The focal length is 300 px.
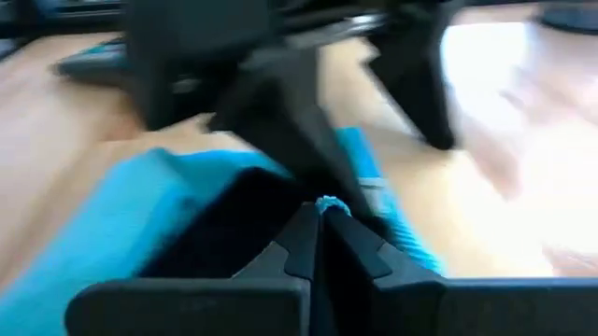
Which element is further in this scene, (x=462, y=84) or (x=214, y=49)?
(x=462, y=84)

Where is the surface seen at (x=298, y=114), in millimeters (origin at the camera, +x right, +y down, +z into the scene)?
(0, -20, 115)

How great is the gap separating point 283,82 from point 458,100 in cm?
14.3

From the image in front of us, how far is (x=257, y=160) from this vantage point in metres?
0.158

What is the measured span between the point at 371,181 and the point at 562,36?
268mm

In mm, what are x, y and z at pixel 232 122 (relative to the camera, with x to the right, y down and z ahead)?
(-27, -18, 123)

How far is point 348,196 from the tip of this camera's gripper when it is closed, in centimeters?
2.2

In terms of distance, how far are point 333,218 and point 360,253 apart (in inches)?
0.85

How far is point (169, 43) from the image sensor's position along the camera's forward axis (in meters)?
0.090

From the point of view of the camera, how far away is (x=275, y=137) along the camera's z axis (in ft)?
0.404

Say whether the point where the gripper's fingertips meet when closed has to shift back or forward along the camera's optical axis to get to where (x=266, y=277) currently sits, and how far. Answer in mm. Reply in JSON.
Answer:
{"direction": "back", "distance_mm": 52}

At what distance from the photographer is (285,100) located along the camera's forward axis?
11.2 centimetres

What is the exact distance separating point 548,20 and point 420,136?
0.241 m

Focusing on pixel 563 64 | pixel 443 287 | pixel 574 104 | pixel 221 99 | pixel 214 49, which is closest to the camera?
pixel 443 287

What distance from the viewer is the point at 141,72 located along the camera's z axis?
102mm

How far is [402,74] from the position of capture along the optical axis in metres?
0.169

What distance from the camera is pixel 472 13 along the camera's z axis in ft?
1.048

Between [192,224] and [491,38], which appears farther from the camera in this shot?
[491,38]

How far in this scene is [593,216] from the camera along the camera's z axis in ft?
0.423

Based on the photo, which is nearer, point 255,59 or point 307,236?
point 307,236

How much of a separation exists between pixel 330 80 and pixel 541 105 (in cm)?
13.8

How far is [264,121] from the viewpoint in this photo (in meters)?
0.120

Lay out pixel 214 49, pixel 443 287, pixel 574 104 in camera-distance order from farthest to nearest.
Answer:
pixel 574 104 → pixel 214 49 → pixel 443 287

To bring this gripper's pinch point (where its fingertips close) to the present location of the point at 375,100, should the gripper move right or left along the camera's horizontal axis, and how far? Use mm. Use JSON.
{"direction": "right", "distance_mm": 42}

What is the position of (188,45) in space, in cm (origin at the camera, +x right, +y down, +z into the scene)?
(-3.4, -3.7, 9.2)

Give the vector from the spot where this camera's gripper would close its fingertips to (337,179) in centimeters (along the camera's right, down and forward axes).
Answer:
(0.6, -1.3, 1.7)
